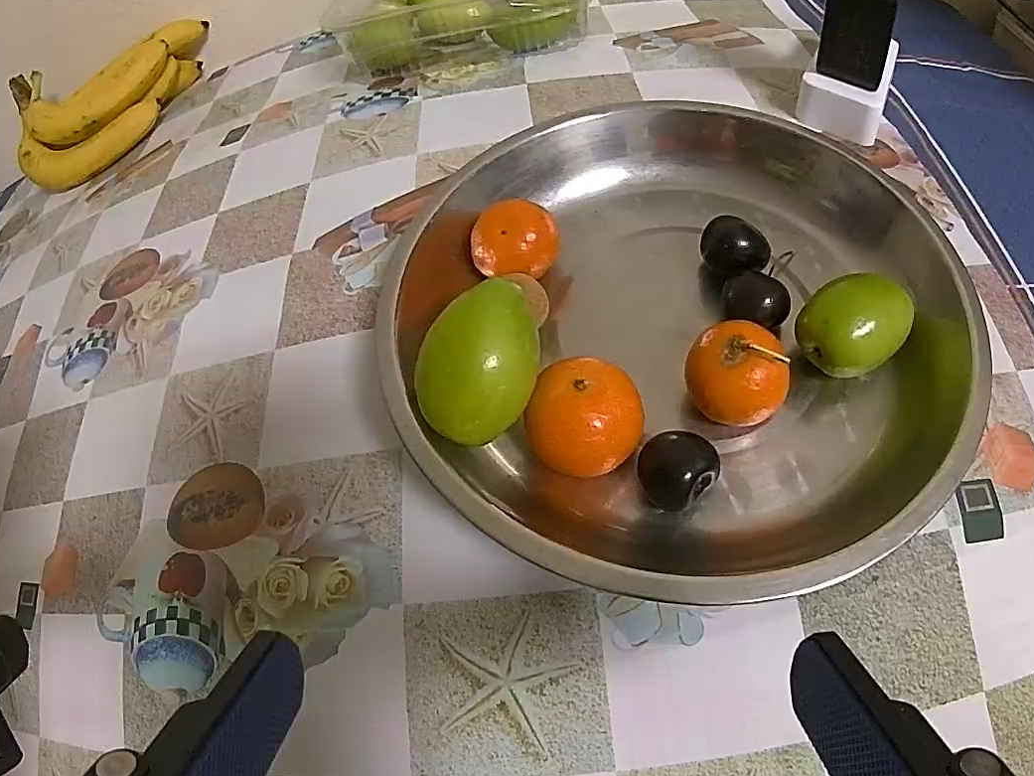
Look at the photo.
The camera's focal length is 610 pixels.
- Which of the two, the steel bowl near 829,485 or the small dark round fruit near 674,467, is wider in reality?
(a) the small dark round fruit
(b) the steel bowl
- b
- Hey, the place where the steel bowl near 829,485 is: how would the dark cherry near 752,296 have to move to get there, in the camera's left/right, up/down and forward/back?
(a) 2 centimeters to the right; 7 centimeters up; 1 centimeter back
(b) 2 centimeters to the right; 7 centimeters down; 1 centimeter back
(c) 2 centimeters to the left; 7 centimeters down; 1 centimeter back
(d) 2 centimeters to the left; 7 centimeters up; 1 centimeter back
- b
- For the green fruit near 856,319, the stationary target, which direction must the small dark round fruit near 674,467 be moved horizontally in the image?
(a) right
(b) left
- a
- To bring the small dark round fruit near 674,467 over to the green fruit near 856,319, does the robot need to move it down or up in the image?
(a) down
(b) up
- b
